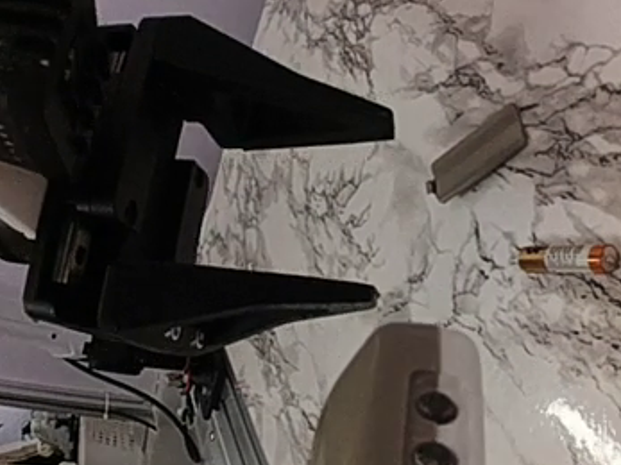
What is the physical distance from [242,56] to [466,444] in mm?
152

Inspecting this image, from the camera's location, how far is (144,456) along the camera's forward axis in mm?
967

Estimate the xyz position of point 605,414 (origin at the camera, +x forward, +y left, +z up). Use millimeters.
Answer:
(186, -99, -62)

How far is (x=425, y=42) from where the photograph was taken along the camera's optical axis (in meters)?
0.34

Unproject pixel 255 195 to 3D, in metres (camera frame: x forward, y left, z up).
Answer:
(0.593, 0.053, 0.035)

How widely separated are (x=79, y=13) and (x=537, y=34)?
0.20 m

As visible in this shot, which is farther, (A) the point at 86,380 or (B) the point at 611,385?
(A) the point at 86,380

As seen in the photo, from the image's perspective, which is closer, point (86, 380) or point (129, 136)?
point (129, 136)

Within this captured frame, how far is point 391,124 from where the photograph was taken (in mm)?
195

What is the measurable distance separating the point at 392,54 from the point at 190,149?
476 millimetres

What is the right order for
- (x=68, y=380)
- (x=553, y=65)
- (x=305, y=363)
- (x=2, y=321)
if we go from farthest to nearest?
(x=68, y=380) → (x=2, y=321) → (x=305, y=363) → (x=553, y=65)

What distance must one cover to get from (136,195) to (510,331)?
6.04 inches

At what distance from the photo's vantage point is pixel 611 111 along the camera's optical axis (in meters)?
0.20

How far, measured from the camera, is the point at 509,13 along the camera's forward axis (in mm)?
269

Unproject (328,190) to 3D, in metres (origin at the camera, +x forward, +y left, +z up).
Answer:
(0.432, -0.013, 0.029)

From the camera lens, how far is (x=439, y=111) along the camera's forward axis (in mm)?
313

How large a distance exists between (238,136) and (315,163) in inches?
9.46

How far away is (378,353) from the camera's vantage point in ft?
0.26

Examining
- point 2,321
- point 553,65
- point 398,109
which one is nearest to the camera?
point 553,65

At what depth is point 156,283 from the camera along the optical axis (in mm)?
170

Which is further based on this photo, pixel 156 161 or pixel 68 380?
pixel 68 380

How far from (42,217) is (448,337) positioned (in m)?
0.14

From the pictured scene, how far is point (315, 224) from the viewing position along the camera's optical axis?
0.44 metres
